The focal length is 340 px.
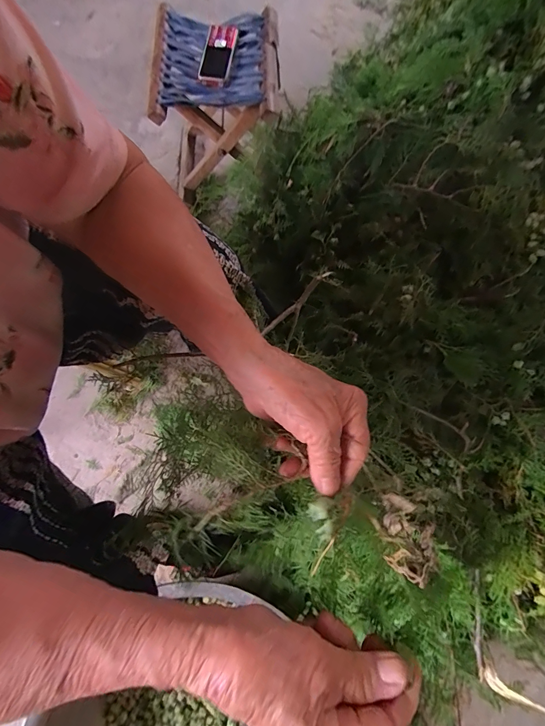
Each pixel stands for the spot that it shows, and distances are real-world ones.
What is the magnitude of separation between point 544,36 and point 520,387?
61.6 centimetres

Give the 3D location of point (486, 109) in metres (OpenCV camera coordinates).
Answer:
(0.352, -0.418, 0.568)

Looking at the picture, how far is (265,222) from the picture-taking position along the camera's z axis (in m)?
0.776

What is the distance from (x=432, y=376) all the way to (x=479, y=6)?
656mm

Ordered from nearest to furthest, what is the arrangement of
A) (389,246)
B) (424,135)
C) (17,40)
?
(17,40) < (424,135) < (389,246)

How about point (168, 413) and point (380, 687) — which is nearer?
point (380, 687)

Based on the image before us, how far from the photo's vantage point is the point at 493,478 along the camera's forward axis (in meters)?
0.526

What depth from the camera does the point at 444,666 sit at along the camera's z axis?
53.1 cm

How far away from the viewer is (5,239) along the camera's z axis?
0.250 m

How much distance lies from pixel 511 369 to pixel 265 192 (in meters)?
0.600

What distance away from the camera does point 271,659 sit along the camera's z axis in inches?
7.45

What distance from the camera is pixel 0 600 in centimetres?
20.8

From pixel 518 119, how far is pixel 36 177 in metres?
0.715

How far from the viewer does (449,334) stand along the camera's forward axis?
0.545 meters

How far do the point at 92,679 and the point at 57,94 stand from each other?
1.140 ft

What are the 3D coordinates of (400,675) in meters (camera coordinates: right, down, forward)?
(0.074, 0.180, 0.199)

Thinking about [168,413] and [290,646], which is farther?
[168,413]

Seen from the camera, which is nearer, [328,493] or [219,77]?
[328,493]

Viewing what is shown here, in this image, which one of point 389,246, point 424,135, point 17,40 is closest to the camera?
point 17,40

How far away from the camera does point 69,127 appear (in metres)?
0.220

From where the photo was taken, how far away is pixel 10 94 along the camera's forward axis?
0.190 meters

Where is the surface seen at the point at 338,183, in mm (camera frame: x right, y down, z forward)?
(133, -362, 695)

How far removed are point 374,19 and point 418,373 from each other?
1021mm
